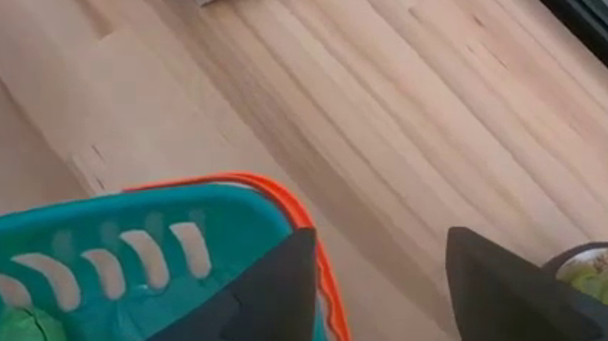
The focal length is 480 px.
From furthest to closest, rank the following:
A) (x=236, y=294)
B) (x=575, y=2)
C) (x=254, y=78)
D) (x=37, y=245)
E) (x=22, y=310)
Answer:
(x=575, y=2) > (x=254, y=78) > (x=22, y=310) > (x=37, y=245) > (x=236, y=294)

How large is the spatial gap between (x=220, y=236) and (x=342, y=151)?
0.366ft

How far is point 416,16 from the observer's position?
0.384 meters

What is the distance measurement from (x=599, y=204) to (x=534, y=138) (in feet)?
0.234

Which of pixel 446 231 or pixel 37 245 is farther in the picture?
pixel 446 231

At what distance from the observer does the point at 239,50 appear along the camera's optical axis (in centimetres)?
36.1

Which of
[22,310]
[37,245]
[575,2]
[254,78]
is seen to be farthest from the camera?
[575,2]

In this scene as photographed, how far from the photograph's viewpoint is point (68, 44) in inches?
13.83

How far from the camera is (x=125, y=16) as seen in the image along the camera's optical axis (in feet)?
1.188

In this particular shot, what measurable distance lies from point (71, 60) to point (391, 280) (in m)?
0.273

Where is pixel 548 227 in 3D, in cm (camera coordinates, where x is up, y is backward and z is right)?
(-4.3, -33.9, 18.3)

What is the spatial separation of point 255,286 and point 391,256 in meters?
0.262

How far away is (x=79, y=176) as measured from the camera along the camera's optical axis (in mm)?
324

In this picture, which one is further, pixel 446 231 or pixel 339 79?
pixel 339 79

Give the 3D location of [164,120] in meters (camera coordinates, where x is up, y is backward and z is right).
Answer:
(0.035, -0.340, -0.096)

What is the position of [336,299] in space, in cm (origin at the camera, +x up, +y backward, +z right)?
(-6.4, -23.5, 1.7)

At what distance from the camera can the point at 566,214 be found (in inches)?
13.53

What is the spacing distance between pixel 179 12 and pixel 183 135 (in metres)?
0.101

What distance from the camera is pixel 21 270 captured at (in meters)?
0.280

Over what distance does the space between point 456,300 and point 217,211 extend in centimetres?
17.0

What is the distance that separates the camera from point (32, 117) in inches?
13.12

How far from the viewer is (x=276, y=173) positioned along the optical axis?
0.335 meters

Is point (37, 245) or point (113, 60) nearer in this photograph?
point (37, 245)
